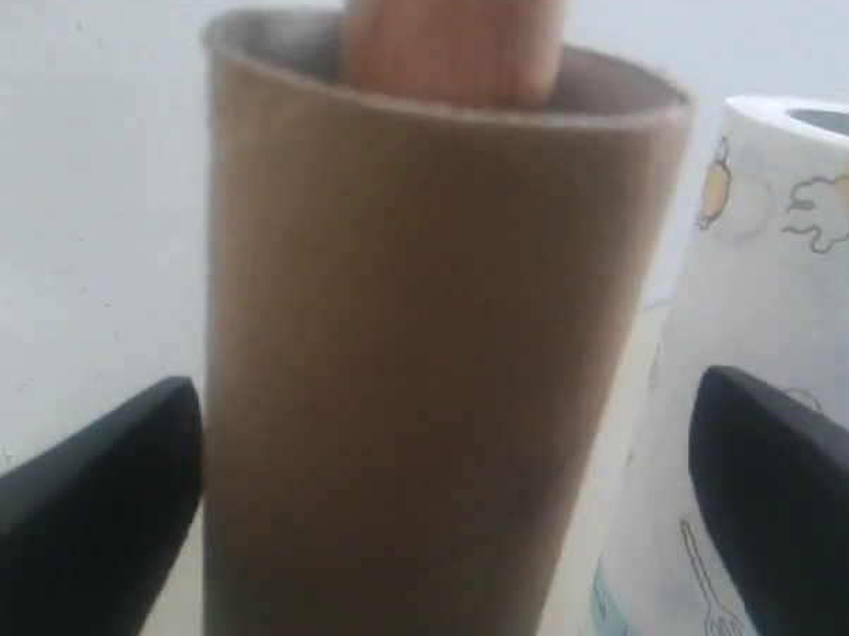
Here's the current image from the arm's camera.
| lateral move to align with the paper towel roll at [783, 367] | right: 8.2 cm |
| fingertip plane to the paper towel roll at [783, 367] | 5.4 cm |
